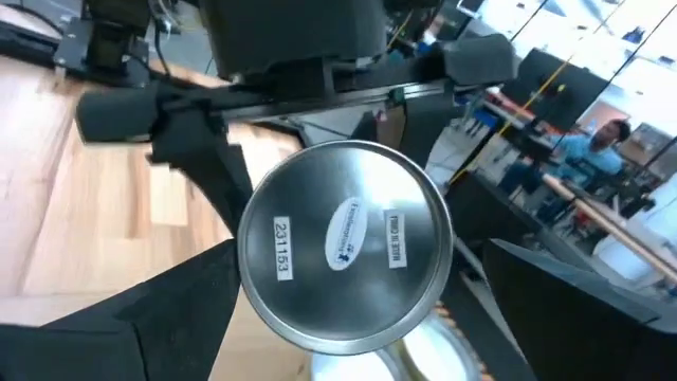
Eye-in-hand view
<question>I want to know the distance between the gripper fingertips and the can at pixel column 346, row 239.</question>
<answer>0.010 m</answer>
